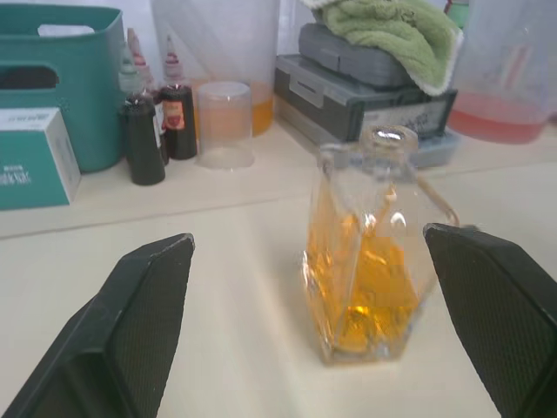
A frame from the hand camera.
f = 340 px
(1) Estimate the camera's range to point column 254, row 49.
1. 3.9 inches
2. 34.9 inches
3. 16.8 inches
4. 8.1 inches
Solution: 3
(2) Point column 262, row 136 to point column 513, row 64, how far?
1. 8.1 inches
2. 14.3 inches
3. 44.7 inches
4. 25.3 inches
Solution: 2
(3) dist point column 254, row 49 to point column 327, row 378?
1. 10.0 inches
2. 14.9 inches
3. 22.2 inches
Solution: 2
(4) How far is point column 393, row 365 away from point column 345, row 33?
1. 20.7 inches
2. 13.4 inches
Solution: 2
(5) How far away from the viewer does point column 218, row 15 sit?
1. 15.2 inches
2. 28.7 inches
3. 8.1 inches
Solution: 1
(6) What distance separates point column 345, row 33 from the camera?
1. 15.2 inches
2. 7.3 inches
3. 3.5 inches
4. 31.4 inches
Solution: 1
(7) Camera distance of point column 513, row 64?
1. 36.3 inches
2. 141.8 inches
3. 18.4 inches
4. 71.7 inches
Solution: 3
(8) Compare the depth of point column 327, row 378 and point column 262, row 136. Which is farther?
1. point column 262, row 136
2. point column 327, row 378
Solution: 1
